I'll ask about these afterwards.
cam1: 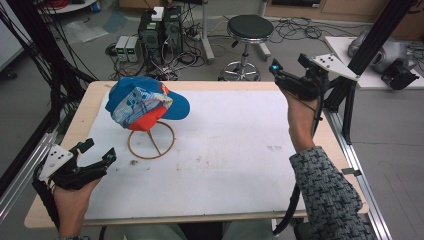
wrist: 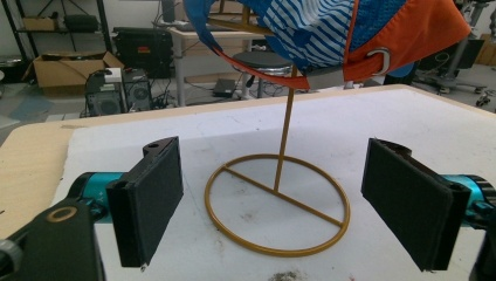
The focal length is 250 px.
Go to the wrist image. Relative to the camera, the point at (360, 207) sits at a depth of 28.1 cm.
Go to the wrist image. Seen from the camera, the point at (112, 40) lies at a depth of 262.0 cm.
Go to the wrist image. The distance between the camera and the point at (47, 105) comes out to 205.3 cm.
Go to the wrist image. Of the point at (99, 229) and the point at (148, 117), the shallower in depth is the point at (99, 229).
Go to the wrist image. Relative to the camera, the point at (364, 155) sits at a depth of 37.9 cm.
